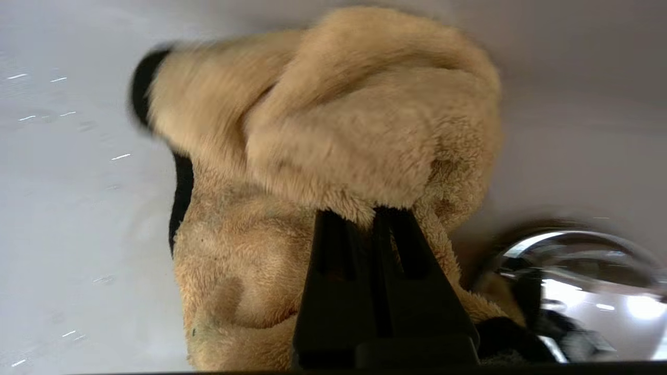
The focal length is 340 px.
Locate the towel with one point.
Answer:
(323,140)

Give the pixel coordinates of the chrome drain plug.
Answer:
(583, 276)

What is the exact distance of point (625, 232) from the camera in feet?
0.383

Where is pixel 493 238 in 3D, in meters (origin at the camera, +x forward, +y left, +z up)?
(0.127, -0.061, -0.019)

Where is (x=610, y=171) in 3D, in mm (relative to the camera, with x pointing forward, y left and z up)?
(113, -95, 6)

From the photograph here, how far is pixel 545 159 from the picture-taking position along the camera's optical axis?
11.4 cm

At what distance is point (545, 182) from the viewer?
0.381ft

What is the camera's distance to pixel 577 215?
0.388 feet

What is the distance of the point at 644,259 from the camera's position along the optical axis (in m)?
0.119

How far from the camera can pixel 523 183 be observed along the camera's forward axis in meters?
0.118

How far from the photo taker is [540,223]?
122 millimetres

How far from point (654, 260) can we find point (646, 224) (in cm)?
1.4

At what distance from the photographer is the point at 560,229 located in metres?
0.122
